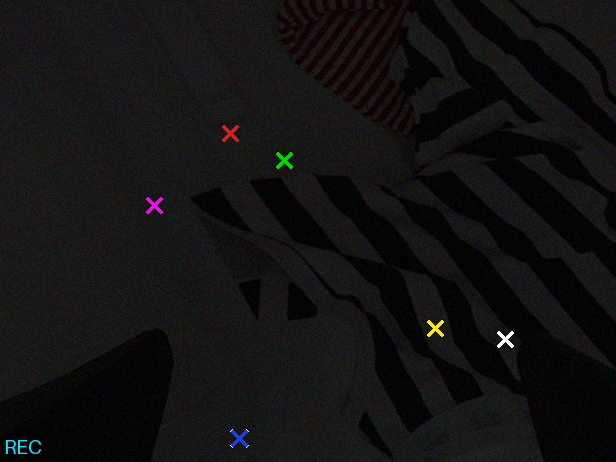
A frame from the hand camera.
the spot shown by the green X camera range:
442 millimetres
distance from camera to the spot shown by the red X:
448 millimetres
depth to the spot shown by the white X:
369 millimetres
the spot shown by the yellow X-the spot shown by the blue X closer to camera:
the spot shown by the blue X
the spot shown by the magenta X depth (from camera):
341 millimetres
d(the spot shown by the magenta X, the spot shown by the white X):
227 millimetres
